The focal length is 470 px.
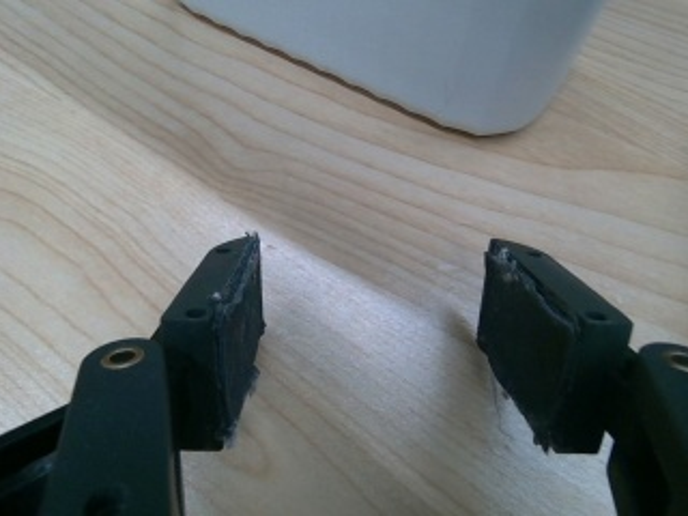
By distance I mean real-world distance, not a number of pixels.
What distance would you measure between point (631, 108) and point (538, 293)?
0.110 m

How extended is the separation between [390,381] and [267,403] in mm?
28

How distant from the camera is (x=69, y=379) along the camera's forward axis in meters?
0.106

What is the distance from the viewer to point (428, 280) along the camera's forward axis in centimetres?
12.0

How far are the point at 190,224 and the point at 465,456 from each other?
0.293 feet

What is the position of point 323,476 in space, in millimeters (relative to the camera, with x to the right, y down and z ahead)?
(-4, 46, 97)

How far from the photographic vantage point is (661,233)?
129 millimetres

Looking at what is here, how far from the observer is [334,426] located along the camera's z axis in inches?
4.03

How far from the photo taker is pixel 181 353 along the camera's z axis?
0.223 ft

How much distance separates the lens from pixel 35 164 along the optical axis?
0.444 ft

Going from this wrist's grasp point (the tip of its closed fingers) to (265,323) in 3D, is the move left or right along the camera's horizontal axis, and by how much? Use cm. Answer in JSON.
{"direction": "left", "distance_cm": 2.5}

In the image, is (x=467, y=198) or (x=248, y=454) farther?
(x=467, y=198)

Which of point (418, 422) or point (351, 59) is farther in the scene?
point (351, 59)

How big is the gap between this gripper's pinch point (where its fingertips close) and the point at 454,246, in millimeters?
28

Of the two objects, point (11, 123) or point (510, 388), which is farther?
point (11, 123)

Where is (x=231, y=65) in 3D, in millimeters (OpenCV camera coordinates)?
(-38, -65, 157)

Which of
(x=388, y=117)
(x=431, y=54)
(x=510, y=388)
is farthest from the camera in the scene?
(x=388, y=117)

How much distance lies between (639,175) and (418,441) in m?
0.103

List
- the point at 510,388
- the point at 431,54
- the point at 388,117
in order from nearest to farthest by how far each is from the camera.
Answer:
the point at 510,388
the point at 431,54
the point at 388,117

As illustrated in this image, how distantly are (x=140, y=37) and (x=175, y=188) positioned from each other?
0.071 m

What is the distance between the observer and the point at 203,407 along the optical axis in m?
0.070

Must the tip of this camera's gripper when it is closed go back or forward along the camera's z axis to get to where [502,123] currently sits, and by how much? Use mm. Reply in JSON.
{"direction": "forward", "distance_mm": 22}

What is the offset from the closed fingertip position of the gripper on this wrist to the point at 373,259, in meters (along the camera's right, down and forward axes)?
(0.001, -0.006, 0.010)

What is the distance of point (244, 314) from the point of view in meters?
0.081

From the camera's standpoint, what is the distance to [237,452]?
0.099 meters

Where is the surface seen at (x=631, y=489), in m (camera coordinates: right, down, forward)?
(0.039, 0.031, 0.063)

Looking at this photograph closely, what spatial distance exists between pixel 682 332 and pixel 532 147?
0.210ft
